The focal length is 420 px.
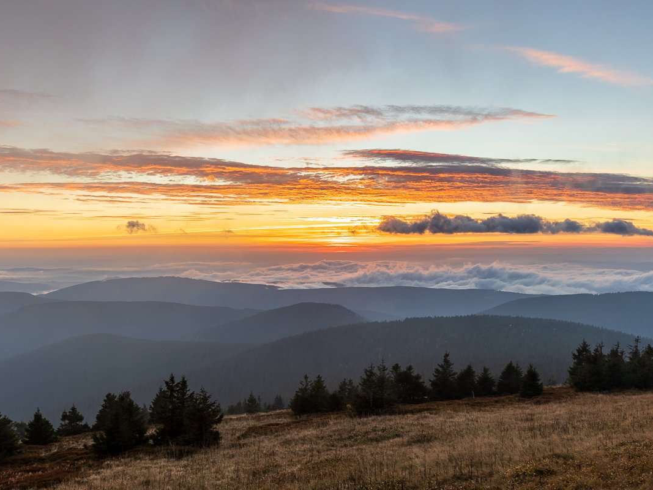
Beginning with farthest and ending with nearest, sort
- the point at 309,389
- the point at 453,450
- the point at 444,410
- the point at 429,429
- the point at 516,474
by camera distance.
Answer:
the point at 309,389, the point at 444,410, the point at 429,429, the point at 453,450, the point at 516,474

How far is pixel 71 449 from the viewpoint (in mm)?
30610

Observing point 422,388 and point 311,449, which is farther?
point 422,388

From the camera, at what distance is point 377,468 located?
16188mm

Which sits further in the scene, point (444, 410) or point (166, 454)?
point (444, 410)

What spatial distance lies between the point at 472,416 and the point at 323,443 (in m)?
13.5

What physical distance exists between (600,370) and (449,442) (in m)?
37.4

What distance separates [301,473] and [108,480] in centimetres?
971

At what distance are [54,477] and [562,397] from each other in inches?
1715

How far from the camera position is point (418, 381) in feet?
182

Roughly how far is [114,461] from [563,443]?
76.8 ft

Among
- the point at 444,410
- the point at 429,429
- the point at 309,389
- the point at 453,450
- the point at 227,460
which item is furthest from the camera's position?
the point at 309,389

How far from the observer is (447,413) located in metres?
34.9

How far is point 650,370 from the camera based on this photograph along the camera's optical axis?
157 ft

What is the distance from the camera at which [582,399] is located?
3870cm

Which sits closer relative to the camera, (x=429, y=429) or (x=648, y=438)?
(x=648, y=438)

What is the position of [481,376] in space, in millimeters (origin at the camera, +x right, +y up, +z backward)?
(20927, -17821, -56668)

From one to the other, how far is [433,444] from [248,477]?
9004 mm

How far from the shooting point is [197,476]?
1836cm

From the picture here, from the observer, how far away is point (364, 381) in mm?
38570

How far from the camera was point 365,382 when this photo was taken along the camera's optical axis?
126ft

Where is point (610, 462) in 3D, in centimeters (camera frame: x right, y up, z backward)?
(896, -688, -1331)

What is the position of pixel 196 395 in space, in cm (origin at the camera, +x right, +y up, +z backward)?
(-911, -1060, -2928)
